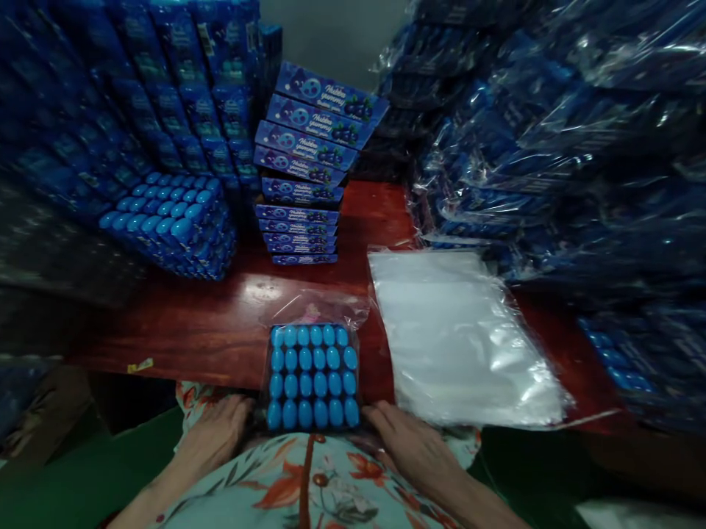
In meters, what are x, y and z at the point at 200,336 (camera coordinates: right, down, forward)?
(-0.266, 0.171, 0.358)

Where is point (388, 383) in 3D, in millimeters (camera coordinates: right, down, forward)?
(51, 250, 394)

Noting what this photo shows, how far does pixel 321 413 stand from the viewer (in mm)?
293

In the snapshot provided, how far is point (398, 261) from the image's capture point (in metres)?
0.531

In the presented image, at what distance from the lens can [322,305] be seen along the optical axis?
0.431m

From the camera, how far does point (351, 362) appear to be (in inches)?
13.41

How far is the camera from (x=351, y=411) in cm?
30.5

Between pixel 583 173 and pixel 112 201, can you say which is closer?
pixel 112 201

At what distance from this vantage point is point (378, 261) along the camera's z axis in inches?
20.34

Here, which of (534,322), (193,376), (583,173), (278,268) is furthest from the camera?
(534,322)

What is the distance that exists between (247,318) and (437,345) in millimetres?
333

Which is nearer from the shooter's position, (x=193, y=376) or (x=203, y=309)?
(x=193, y=376)

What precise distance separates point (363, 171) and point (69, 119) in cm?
64.0

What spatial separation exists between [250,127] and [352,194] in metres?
0.443

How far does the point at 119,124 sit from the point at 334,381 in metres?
0.551

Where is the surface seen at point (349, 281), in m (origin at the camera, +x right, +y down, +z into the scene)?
(-0.010, 0.047, 0.502)

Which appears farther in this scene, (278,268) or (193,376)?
(278,268)

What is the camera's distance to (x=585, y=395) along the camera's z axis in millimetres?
480

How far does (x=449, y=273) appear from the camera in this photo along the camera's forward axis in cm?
54.2

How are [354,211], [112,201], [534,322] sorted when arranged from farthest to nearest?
[354,211] > [534,322] > [112,201]

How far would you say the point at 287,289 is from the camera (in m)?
0.454

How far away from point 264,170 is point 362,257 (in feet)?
1.013

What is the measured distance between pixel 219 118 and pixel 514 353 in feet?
2.088
